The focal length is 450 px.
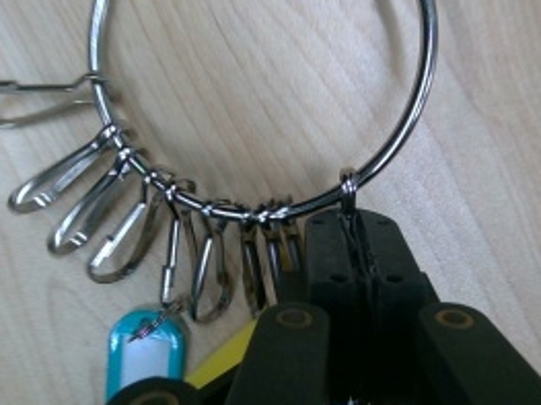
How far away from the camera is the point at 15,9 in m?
0.124

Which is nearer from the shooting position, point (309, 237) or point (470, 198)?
point (309, 237)

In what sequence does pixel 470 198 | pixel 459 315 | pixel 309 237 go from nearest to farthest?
pixel 459 315 < pixel 309 237 < pixel 470 198

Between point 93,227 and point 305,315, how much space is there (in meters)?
0.080

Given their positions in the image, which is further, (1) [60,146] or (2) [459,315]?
(1) [60,146]

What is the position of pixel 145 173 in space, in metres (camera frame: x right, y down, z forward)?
(-0.034, -0.008, 0.126)

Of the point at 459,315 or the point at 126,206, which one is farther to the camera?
the point at 126,206

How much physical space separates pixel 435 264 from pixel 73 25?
118mm

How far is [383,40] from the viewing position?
0.119 m

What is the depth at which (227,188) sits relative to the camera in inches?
4.98

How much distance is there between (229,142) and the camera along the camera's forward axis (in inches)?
4.91

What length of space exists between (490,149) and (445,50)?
0.098 feet

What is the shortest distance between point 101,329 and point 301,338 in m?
0.088

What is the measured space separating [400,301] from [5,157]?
0.112 m

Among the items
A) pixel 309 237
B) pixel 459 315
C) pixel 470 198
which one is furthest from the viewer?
pixel 470 198

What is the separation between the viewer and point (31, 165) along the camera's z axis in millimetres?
128

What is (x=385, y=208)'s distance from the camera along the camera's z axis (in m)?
0.125

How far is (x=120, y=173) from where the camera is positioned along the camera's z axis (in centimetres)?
12.6

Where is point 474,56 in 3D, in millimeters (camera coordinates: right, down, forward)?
(55, -39, 117)

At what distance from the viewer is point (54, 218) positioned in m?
0.130

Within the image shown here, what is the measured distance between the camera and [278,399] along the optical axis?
54mm

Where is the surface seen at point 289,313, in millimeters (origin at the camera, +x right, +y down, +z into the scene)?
(3, 18, 73)
